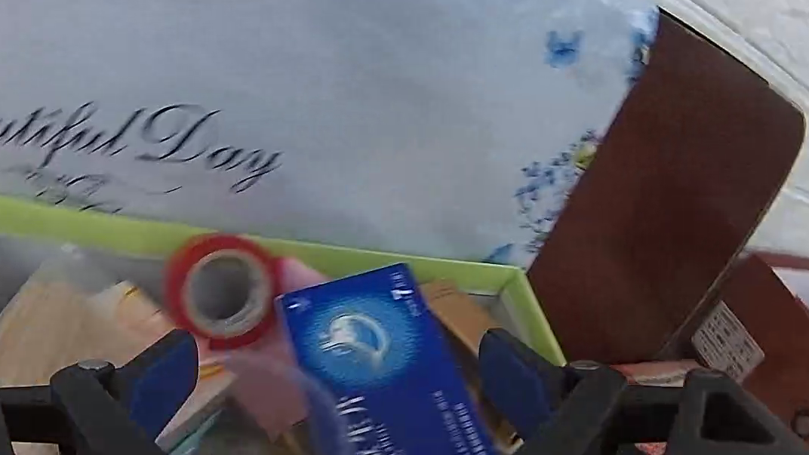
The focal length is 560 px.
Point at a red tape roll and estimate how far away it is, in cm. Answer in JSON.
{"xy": [221, 281], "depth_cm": 22.2}
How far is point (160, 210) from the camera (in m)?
0.229
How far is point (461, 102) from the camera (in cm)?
22.7
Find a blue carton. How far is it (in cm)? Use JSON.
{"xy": [364, 335], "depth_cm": 20.7}
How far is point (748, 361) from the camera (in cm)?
37.0
